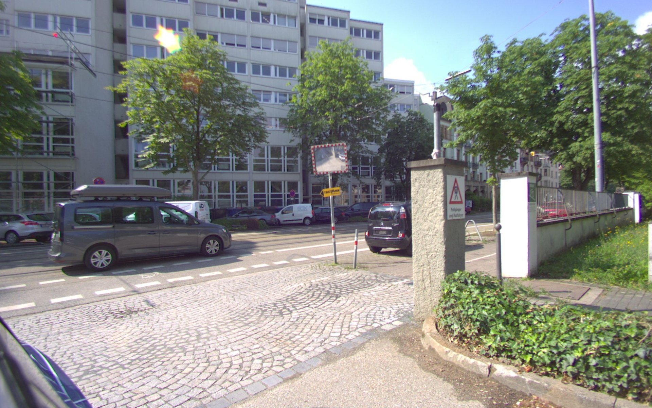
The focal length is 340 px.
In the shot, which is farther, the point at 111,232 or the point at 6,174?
the point at 6,174

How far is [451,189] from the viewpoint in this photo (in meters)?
58.1

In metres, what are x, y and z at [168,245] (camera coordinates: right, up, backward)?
(-3.99, -1.08, -8.89)

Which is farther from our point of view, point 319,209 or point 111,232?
point 319,209

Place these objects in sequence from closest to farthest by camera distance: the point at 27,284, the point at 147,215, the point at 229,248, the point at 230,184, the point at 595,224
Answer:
the point at 27,284 → the point at 595,224 → the point at 147,215 → the point at 229,248 → the point at 230,184

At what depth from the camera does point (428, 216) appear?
372 inches

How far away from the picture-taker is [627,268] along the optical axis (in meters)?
5.84

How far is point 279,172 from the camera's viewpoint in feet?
118

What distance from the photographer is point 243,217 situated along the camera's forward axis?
22.6 meters

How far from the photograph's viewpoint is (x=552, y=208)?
5.78m

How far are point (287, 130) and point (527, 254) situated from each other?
34.1 m

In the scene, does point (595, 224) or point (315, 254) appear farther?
point (315, 254)

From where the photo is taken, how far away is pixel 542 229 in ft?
18.8

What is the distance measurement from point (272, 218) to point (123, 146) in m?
17.5

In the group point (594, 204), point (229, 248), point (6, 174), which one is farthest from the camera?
point (6, 174)

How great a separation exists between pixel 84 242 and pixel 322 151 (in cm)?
2799

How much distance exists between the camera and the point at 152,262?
899 cm

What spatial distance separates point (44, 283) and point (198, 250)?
11.2 ft

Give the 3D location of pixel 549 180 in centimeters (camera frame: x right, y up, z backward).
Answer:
(393, 37, -583)

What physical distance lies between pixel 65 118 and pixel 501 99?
26.7 metres

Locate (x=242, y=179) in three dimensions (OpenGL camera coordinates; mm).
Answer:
(-8552, 2524, -37102)

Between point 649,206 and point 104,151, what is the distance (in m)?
36.9

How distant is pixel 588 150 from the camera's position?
24134 millimetres
